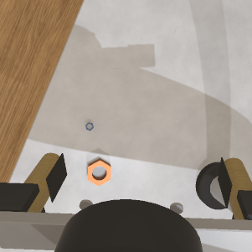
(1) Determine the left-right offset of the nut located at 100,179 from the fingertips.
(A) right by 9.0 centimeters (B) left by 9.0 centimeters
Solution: B
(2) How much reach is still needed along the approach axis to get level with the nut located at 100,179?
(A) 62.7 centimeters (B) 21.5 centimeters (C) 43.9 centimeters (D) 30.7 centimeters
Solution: B
